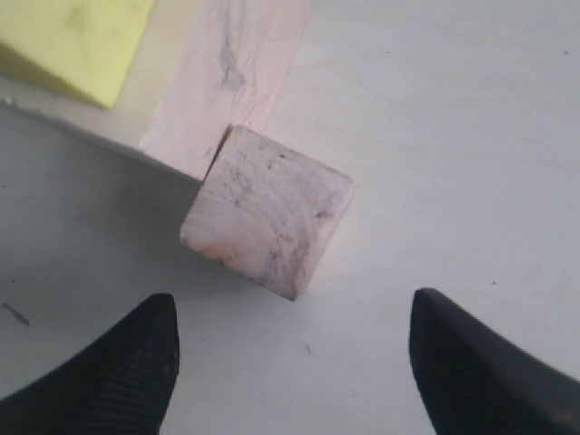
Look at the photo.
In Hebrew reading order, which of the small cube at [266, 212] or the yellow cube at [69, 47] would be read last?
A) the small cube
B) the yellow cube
B
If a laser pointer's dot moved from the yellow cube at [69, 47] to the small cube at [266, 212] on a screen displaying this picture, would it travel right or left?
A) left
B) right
B
